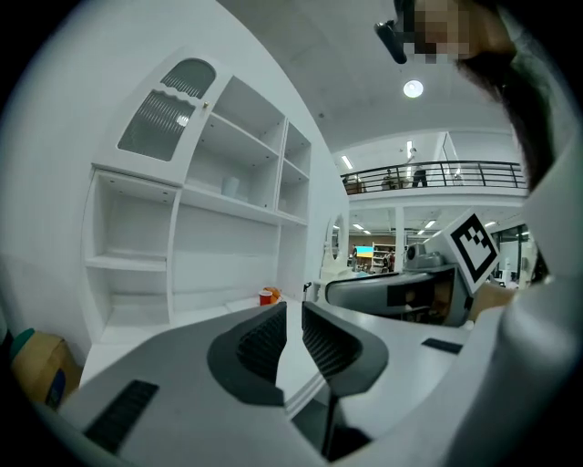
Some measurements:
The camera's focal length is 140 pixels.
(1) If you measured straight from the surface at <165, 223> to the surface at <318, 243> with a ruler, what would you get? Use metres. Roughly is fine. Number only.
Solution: 1.30
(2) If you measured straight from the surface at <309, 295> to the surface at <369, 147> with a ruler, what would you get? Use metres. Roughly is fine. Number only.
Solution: 5.37
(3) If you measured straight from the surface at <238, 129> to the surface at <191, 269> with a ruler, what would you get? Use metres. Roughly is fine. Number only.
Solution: 0.66
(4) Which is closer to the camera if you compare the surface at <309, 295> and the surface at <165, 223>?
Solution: surface at <165, 223>
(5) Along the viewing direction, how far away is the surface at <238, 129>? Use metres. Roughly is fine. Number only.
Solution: 0.47
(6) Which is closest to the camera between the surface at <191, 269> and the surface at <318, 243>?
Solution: surface at <191, 269>
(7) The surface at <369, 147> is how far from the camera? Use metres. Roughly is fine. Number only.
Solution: 4.12
